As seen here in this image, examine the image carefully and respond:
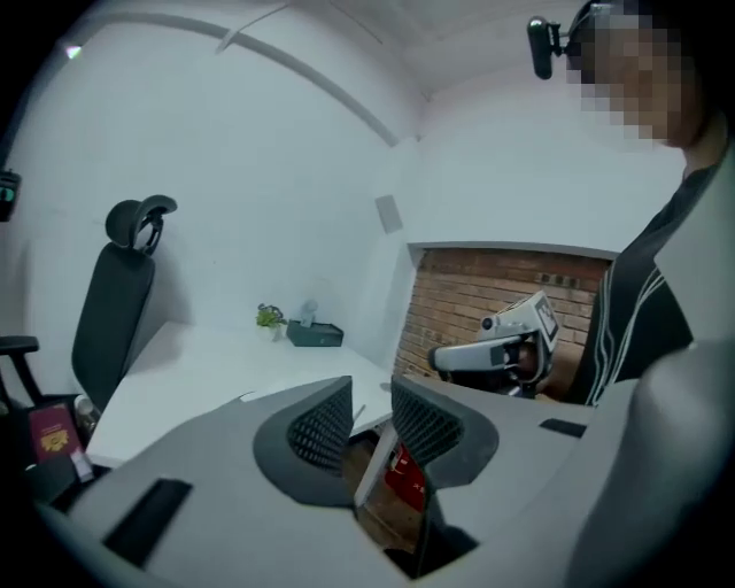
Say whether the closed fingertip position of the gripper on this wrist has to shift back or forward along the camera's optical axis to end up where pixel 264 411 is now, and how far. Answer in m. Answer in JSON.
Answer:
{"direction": "back", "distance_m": 0.051}

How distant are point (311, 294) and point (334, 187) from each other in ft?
1.84

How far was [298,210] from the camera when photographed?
71.2 cm

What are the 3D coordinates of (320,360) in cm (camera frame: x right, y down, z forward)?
(-17.8, 25.7, 62.1)

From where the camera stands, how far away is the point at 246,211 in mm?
574

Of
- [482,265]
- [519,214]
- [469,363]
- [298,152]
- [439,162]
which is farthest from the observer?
[439,162]

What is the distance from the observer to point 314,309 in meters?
0.78

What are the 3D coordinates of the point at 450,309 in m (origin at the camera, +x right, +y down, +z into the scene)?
(0.456, 0.095, 0.900)

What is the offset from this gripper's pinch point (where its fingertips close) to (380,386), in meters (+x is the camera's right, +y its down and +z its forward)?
(0.035, 0.262, 0.428)

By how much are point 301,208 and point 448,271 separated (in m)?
0.85

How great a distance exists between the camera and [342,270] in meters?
0.92

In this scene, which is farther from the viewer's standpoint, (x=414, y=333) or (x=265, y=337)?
(x=414, y=333)

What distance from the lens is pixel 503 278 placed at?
2.382 ft

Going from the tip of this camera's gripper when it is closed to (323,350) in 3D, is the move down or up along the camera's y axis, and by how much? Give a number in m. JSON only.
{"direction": "down", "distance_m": 0.200}

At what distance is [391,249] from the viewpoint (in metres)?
1.02

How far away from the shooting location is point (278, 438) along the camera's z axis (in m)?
0.05

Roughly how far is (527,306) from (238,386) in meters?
0.56

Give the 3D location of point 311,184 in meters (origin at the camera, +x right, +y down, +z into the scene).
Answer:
(-0.267, -0.515, 0.727)

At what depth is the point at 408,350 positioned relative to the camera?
1.03 metres

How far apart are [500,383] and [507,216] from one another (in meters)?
0.80

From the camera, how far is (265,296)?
681 mm

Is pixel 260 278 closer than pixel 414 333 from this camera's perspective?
Yes

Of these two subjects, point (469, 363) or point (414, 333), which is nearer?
point (469, 363)

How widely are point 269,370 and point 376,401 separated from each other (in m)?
0.32

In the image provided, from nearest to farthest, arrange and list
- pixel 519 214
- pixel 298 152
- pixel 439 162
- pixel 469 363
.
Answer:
1. pixel 469 363
2. pixel 519 214
3. pixel 298 152
4. pixel 439 162

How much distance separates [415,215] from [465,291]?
54.5cm

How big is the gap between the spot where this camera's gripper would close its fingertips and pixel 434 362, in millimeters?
72
